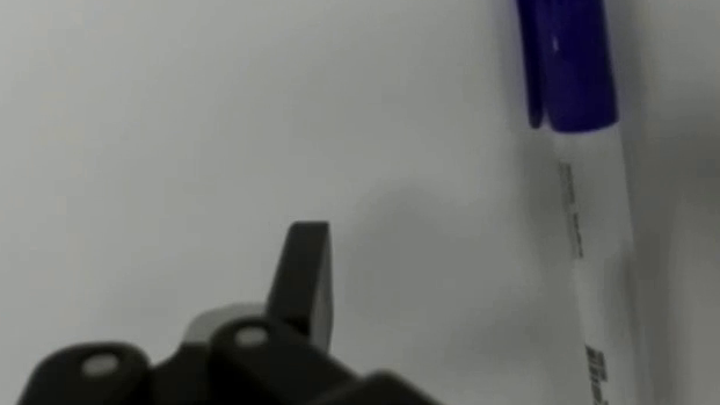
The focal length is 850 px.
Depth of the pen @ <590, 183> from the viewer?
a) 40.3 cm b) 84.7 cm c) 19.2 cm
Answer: c
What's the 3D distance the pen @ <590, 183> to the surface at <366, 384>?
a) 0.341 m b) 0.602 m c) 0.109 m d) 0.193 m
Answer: c
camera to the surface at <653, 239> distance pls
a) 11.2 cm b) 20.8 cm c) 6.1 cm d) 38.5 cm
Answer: b
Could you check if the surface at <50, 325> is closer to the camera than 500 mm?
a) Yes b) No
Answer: a
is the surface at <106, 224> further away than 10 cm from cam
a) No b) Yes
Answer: b
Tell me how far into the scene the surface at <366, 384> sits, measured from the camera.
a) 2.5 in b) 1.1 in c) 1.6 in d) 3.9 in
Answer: d
